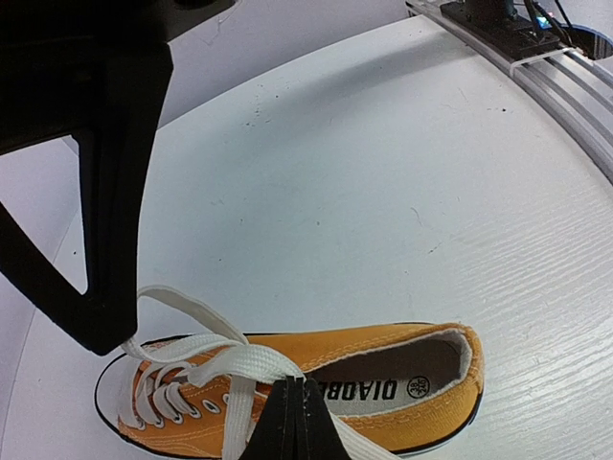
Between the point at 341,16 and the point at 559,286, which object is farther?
the point at 341,16

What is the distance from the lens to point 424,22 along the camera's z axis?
15.83 inches

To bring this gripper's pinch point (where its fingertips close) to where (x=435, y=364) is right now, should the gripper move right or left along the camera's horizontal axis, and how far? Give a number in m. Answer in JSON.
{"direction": "right", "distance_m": 0.064}

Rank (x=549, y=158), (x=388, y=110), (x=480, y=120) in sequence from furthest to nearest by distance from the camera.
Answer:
1. (x=388, y=110)
2. (x=480, y=120)
3. (x=549, y=158)

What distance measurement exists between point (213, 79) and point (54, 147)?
394mm

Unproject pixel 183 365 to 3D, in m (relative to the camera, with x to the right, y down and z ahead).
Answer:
(-0.062, 0.076, 0.157)

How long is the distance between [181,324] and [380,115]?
0.263 m

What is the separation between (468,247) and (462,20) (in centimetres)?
33.0

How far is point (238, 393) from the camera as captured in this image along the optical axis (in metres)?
0.108

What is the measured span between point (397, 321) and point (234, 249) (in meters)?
0.152

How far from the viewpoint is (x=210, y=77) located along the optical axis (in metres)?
0.529

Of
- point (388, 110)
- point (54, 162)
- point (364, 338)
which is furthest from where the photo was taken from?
point (54, 162)

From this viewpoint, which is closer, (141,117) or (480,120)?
(141,117)

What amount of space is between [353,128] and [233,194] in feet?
0.447

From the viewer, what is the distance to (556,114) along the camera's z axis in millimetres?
203

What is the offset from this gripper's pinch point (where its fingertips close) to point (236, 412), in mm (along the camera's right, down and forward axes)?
(-24, 19, 14)

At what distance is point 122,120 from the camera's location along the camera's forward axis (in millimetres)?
65

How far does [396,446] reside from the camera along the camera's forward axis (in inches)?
4.09

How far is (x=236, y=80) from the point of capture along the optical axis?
1.753 feet

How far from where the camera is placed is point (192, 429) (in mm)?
139

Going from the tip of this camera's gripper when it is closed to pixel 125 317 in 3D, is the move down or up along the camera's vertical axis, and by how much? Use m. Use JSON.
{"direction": "up", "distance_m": 0.026}

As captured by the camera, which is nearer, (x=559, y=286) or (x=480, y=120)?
(x=559, y=286)

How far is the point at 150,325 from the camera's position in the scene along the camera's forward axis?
0.861 ft

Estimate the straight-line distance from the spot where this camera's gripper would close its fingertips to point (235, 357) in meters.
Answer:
0.023

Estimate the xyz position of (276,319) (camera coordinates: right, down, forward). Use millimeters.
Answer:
(-15, 64, 214)

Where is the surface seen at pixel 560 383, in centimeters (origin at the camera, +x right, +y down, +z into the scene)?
(13.2, 8.0, 11.3)

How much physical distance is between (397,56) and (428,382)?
37.5 cm
